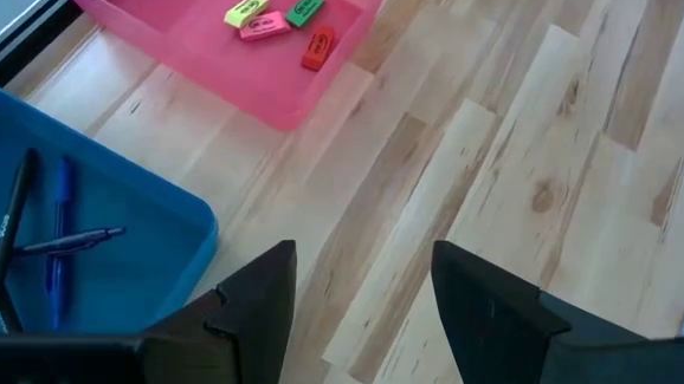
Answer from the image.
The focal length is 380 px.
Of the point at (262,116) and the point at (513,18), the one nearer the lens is the point at (262,116).
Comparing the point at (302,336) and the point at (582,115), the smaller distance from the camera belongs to the point at (302,336).
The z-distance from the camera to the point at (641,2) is 45.6 cm.
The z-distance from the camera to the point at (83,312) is 28.7 cm.
